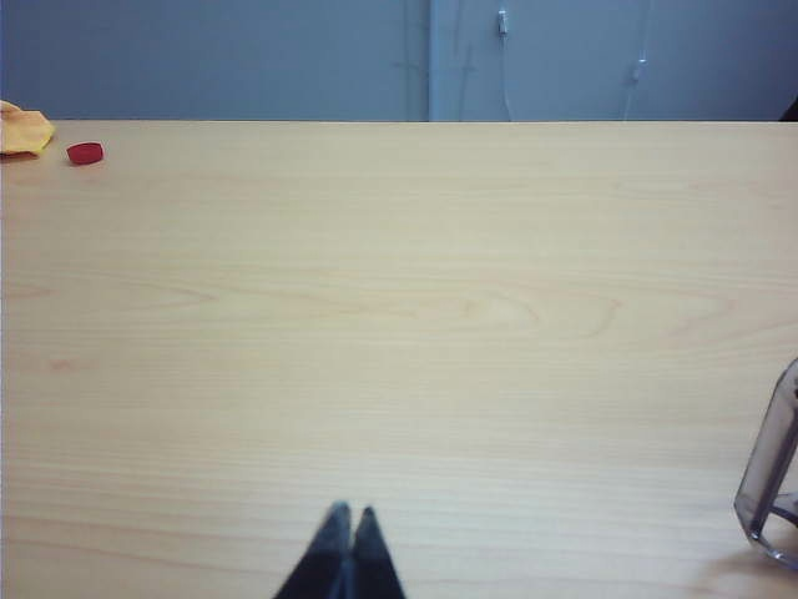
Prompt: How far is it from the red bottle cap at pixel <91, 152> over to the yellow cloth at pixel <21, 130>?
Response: 0.101 m.

